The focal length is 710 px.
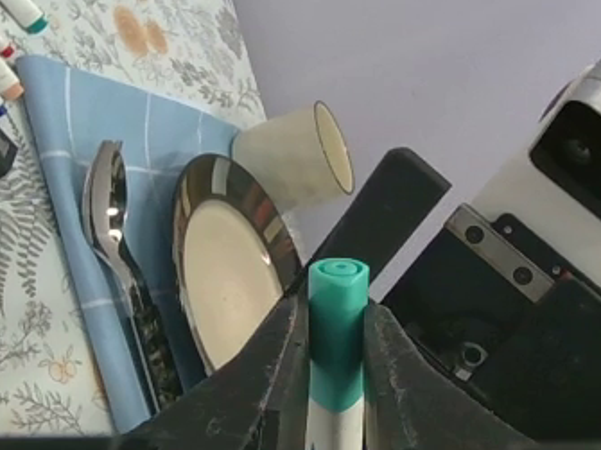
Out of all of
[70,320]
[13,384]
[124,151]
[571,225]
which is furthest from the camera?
[124,151]

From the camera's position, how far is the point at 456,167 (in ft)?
2.438

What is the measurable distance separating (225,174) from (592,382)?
37.6 cm

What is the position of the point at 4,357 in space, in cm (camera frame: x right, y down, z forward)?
(-13.2, 5.9, 31.9)

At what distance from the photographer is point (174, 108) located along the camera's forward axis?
0.523 metres

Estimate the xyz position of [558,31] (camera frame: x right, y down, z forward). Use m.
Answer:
(0.266, -0.199, 0.710)

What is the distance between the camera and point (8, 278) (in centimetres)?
33.7

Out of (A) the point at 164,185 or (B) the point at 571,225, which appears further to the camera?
(A) the point at 164,185

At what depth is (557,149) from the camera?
208mm

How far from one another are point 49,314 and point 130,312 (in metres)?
0.054

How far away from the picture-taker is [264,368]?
0.104 meters

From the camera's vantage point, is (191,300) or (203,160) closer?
(191,300)

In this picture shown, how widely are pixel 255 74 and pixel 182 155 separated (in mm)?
313

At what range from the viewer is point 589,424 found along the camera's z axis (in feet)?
0.676

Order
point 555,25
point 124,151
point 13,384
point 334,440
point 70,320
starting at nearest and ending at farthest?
1. point 334,440
2. point 13,384
3. point 70,320
4. point 124,151
5. point 555,25

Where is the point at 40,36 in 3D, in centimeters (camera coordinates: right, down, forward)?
(-15.2, -11.0, 42.1)

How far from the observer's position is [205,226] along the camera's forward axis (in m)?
0.514

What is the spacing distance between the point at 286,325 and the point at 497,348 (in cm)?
11.5

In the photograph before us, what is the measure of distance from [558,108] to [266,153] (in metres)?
0.423

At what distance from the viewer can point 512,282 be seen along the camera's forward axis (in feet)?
0.715

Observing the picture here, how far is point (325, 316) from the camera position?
0.453 ft

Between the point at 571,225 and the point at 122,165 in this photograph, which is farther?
the point at 122,165

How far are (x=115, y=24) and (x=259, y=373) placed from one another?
45.9 cm
